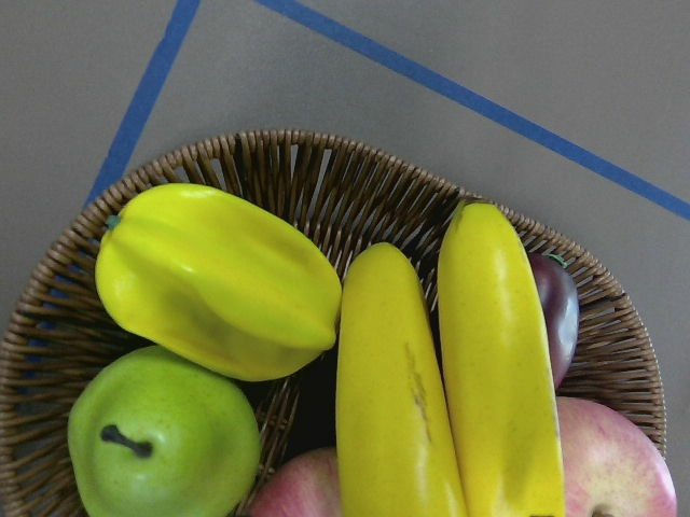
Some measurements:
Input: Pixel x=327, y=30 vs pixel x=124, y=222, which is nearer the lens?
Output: Pixel x=124, y=222
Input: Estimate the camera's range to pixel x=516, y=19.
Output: 28.9cm
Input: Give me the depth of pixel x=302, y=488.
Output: 19.2cm
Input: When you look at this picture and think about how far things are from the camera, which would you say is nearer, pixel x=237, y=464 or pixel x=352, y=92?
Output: Pixel x=237, y=464
